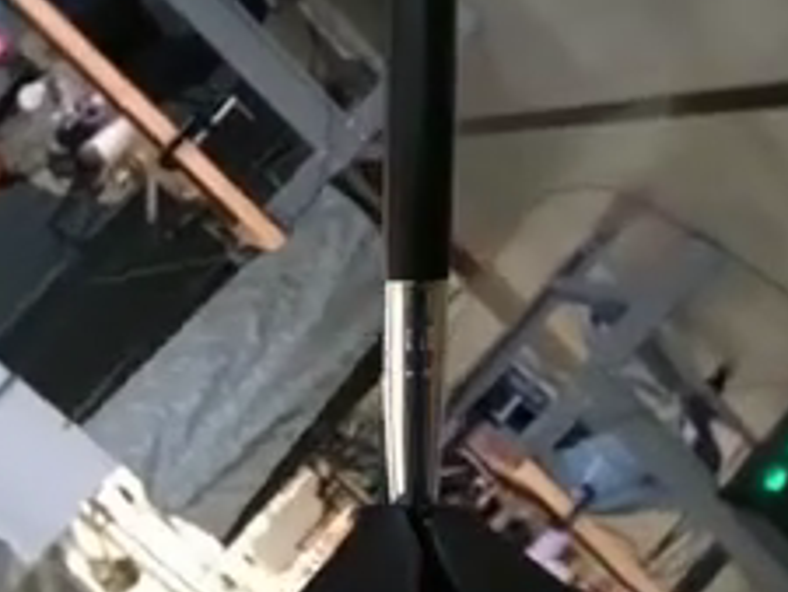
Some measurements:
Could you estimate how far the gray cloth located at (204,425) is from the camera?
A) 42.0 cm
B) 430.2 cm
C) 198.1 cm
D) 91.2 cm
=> B)
